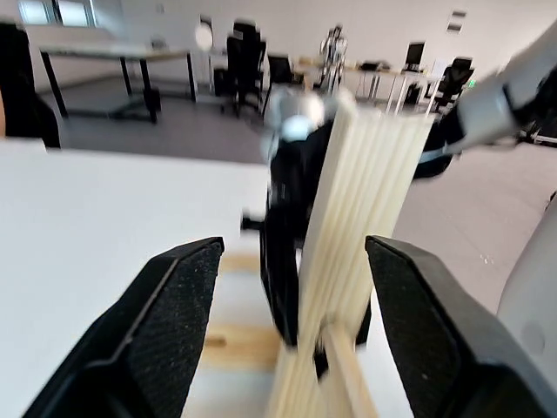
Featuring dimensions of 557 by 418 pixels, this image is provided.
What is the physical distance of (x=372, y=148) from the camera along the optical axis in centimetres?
11.3

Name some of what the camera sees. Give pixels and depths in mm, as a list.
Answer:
- held leg (370, 210): 123 mm

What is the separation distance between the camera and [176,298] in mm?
67

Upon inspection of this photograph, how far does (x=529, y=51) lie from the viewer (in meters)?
0.257

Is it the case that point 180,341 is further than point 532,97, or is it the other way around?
point 532,97

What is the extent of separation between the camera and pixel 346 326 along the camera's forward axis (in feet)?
0.485

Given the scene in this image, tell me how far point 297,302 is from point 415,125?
4.06 inches

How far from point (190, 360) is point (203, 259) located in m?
0.029

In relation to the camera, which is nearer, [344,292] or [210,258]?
[210,258]

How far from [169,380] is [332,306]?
0.096 metres

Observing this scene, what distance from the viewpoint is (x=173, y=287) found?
0.218 feet

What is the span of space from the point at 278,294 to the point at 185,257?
80mm

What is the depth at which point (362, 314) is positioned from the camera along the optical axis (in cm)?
14.7

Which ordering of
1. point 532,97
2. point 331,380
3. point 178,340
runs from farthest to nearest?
1. point 532,97
2. point 331,380
3. point 178,340

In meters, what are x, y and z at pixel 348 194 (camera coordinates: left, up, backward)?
(-0.028, 0.014, -0.120)

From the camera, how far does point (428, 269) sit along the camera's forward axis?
67 mm

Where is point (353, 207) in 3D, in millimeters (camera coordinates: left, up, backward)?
(-31, 8, -122)

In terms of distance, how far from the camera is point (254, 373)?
0.766ft
